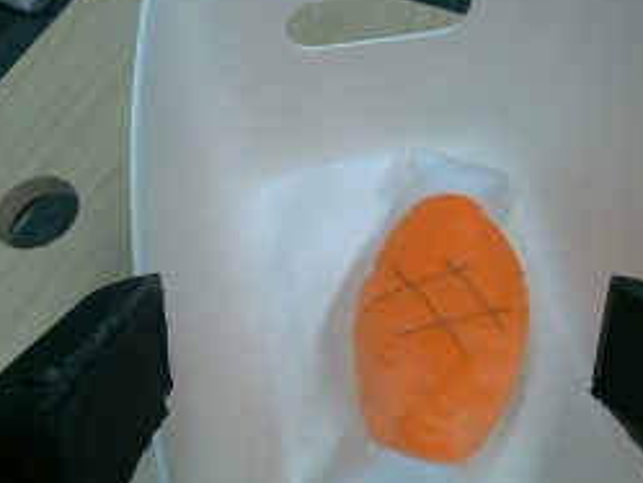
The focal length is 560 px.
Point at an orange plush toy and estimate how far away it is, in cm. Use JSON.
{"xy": [440, 324], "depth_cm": 23.4}
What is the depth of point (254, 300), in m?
0.286
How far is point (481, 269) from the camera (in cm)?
24.2
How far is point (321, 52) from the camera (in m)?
0.267
